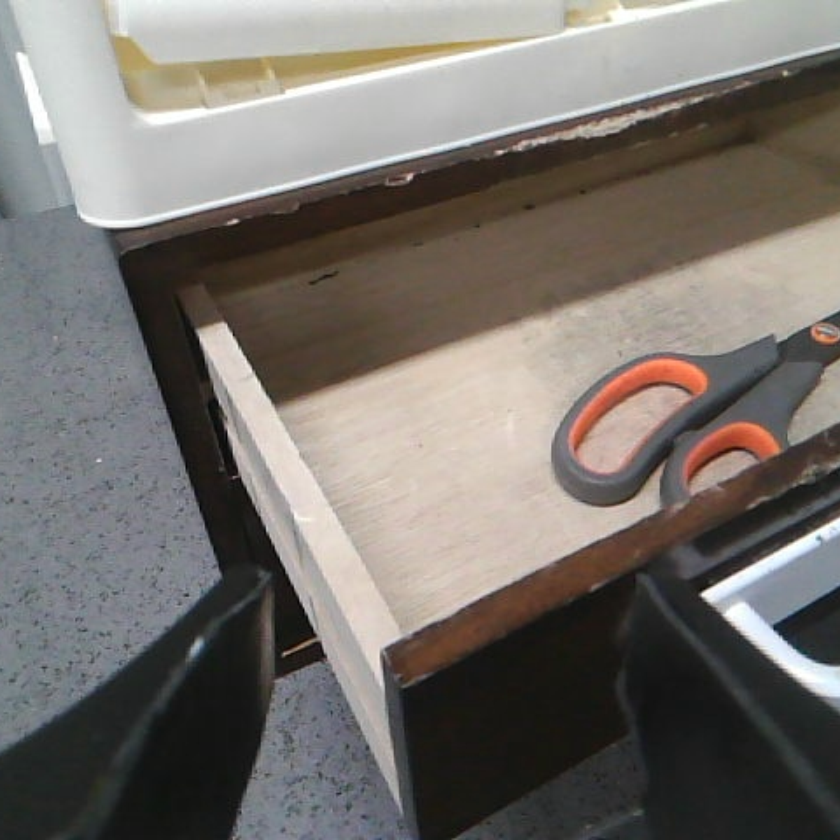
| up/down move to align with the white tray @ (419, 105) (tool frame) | Up 0.059 metres. |
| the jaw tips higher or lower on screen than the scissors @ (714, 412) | Lower. |
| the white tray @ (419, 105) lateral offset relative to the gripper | Left 0.007 metres. |
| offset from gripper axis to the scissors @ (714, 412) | Right 0.096 metres, down 0.044 metres. |
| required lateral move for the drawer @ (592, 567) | Right. |
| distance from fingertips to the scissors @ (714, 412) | 0.213 metres. |
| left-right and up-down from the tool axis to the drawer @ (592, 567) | Right 0.029 metres, down 0.022 metres. |
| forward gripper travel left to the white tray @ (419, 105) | 0.174 metres. |
